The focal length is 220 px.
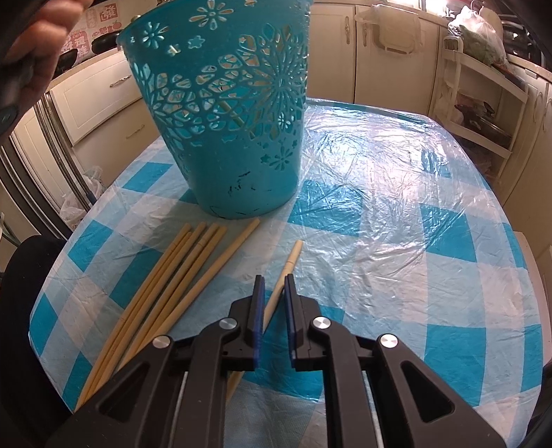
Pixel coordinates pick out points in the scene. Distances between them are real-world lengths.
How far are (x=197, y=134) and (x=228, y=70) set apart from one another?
41 millimetres

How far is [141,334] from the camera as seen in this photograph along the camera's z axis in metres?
0.105

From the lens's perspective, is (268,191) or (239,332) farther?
(268,191)

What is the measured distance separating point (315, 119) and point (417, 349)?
0.300 m

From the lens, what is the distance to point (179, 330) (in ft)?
0.367

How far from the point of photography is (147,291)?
12.7cm

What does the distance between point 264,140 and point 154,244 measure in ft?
0.402

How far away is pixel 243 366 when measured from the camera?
0.064 metres

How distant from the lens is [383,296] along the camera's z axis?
0.381 ft

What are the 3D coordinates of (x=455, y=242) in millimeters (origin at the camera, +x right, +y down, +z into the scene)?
(148, 14, 132)

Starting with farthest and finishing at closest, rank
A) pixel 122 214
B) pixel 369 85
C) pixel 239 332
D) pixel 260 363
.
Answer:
pixel 369 85
pixel 122 214
pixel 260 363
pixel 239 332

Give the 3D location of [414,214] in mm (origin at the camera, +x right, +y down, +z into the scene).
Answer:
(119, -9, 157)

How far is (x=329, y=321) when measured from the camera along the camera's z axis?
77 millimetres

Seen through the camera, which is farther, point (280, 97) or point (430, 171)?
point (430, 171)

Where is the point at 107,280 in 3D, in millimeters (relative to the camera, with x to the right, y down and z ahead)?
(-143, 47, 137)

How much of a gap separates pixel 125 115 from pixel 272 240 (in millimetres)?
1238

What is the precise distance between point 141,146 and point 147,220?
1212 mm

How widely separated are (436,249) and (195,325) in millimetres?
179

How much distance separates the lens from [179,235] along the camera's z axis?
6.31 inches

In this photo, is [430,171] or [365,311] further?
[430,171]

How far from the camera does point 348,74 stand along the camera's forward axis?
29.87 inches

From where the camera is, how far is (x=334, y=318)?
112mm

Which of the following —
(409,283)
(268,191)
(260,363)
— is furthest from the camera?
(268,191)
